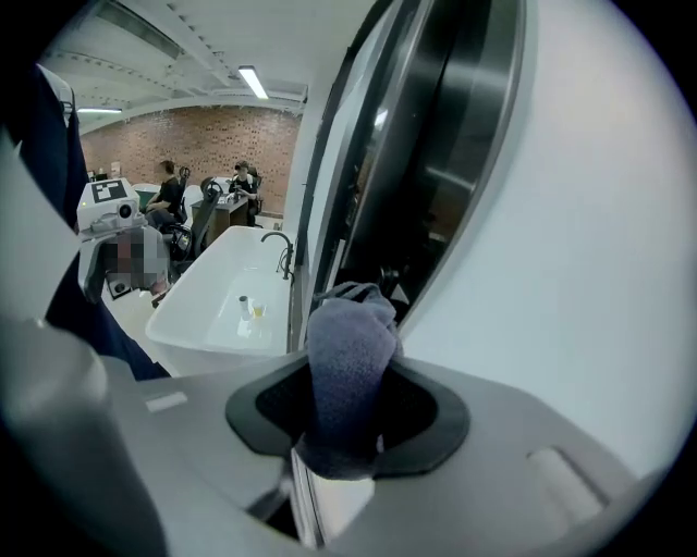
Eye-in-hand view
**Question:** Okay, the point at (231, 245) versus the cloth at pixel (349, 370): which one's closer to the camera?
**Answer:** the cloth at pixel (349, 370)

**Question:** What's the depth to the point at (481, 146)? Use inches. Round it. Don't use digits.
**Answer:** three inches

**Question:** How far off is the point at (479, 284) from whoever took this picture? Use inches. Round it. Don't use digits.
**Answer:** three inches

